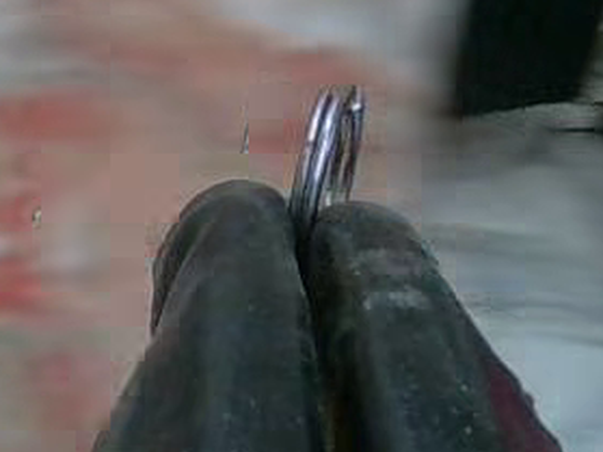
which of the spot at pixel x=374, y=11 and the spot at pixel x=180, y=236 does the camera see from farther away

spot at pixel x=374, y=11

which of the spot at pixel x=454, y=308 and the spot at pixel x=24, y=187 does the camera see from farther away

spot at pixel x=24, y=187

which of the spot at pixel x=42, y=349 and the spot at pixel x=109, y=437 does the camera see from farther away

spot at pixel x=42, y=349

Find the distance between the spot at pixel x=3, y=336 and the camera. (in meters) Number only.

0.335

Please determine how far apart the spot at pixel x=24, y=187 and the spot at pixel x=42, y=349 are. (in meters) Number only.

0.077

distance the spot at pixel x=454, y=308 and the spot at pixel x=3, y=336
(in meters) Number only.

0.296

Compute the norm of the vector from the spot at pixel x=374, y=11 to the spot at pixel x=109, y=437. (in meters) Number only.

0.292

